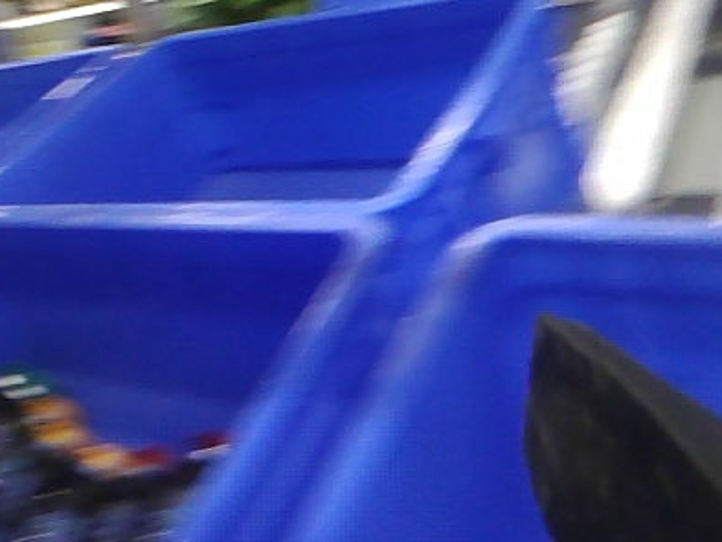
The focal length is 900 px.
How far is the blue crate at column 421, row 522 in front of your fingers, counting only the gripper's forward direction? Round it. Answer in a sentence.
For the fingertips to be even with the blue crate at column 421, row 522, the arm must advance 17 cm.
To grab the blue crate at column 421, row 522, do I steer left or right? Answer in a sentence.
Relative to the end effector, the blue crate at column 421, row 522 falls on the right.
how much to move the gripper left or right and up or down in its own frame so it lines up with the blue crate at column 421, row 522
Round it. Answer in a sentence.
Aligning the claw with the blue crate at column 421, row 522 in the gripper's frame takes 7 cm right and 18 cm down.
